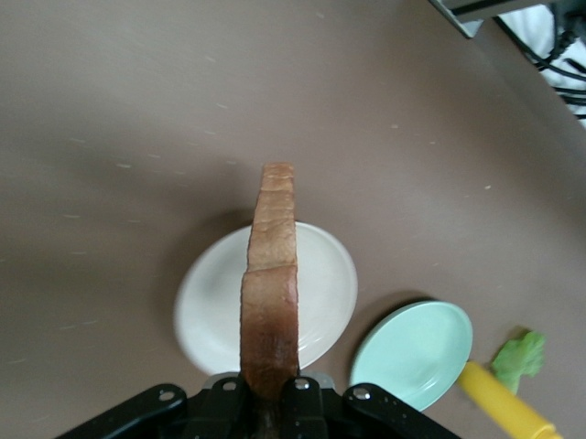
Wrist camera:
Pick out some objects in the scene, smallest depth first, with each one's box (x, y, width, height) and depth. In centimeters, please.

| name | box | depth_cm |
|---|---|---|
| white plate | [175, 222, 182, 153] | 37.2 |
| yellow bottle | [457, 361, 105, 78] | 49.3 |
| mint green plate | [350, 301, 122, 110] | 54.0 |
| green lettuce leaf | [492, 331, 54, 63] | 61.5 |

